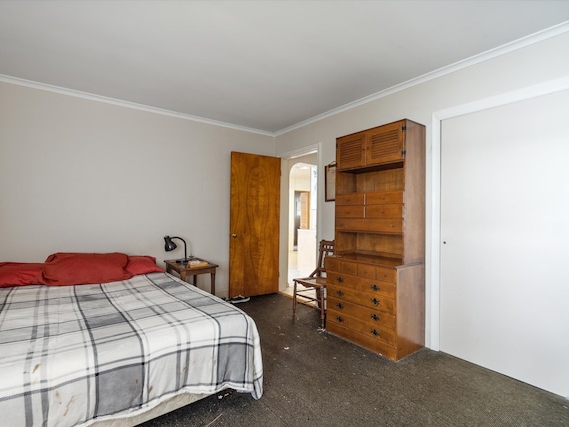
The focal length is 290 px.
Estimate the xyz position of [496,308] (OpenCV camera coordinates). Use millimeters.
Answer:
(1776, 800, 2539)

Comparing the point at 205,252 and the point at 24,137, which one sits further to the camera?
the point at 205,252

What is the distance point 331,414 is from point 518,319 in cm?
170

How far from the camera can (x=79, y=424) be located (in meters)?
1.37

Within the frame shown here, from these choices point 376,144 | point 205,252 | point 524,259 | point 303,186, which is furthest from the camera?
point 303,186

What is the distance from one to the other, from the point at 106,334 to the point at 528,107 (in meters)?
3.41

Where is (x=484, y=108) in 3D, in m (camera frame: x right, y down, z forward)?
(1.73, -0.91, 2.61)

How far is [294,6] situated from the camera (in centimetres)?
195

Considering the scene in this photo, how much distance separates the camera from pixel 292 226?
34.2 feet

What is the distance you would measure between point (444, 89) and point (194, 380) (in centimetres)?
321

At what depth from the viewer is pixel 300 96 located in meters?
3.47

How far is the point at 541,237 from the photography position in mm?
2325

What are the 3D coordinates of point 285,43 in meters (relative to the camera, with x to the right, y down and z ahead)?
(0.00, -1.39, 2.38)

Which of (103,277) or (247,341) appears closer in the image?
(247,341)

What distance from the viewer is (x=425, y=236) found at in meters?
2.98

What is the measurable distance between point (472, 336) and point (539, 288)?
68cm

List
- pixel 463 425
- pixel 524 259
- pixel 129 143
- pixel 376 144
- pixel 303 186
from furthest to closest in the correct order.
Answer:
pixel 303 186 → pixel 129 143 → pixel 376 144 → pixel 524 259 → pixel 463 425

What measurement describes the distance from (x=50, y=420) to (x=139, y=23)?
8.19ft

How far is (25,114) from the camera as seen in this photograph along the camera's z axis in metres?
3.01

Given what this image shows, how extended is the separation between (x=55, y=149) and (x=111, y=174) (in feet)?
2.00

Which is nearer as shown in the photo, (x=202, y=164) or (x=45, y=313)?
(x=45, y=313)

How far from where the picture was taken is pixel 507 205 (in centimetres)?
250

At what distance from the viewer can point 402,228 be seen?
2734 mm
